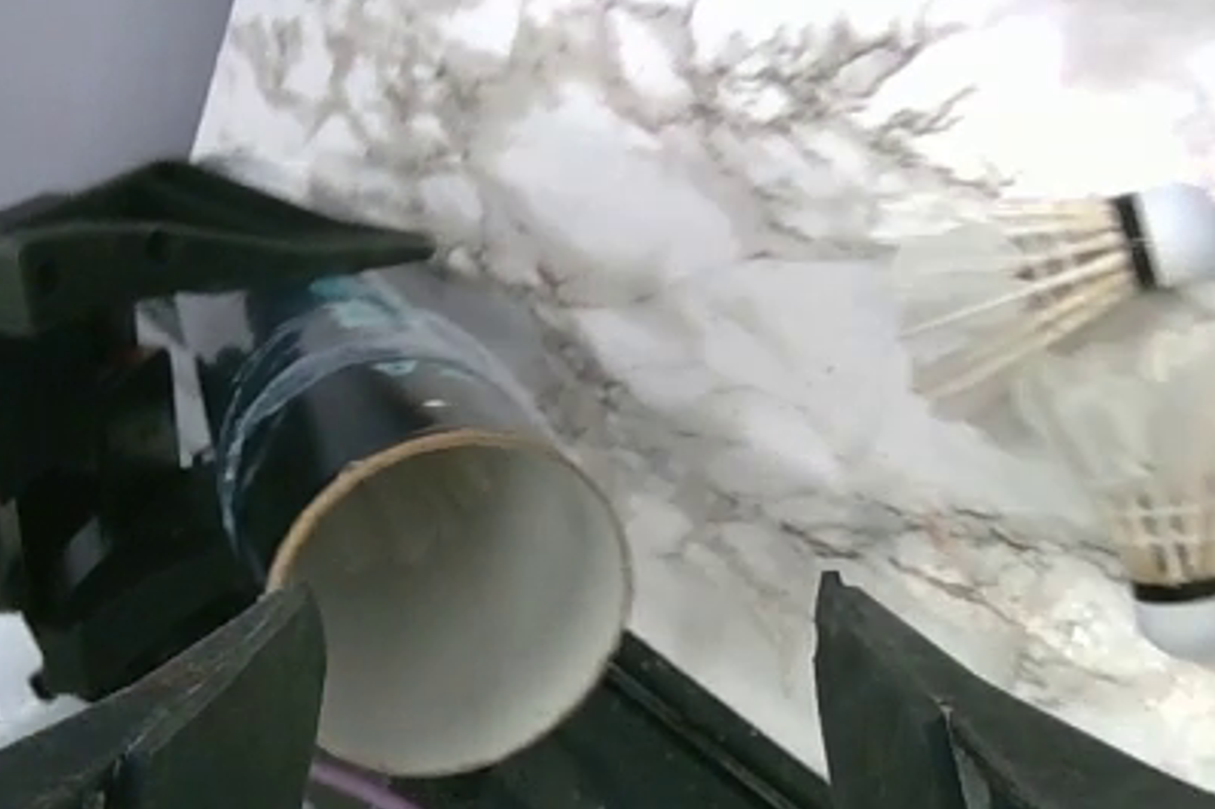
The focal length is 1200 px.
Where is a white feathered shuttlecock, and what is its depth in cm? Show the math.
Position in the image: (1167, 425)
Endpoints: (1148, 340), (1208, 658)
Apparent size = √((1208 − 1148)² + (658 − 340)²) = 324 px
Physical size ≈ 8.7 cm
Distance from the camera = focal length × physical size ÷ apparent size = 1200 × 8.7 ÷ 324 = 32.2 cm
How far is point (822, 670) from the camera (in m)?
0.145
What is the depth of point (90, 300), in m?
0.265
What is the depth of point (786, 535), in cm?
40.4
